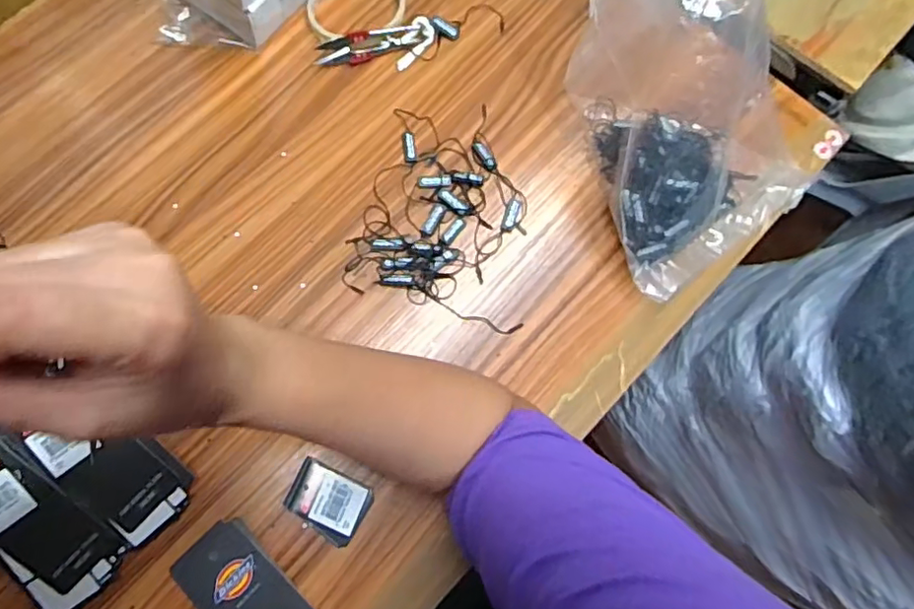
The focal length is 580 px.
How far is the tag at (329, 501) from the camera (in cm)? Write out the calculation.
Edge pixels: (292, 484), (362, 521)
Physical size ≈ 5.7 cm
Size in pixels = sqrt((362 - 292)^2 + (521 - 484)^2) = 79 px
Distance from the camera = focal length * physical size / size in pixels = 580 * 5.7 / 79 = 41.8 cm
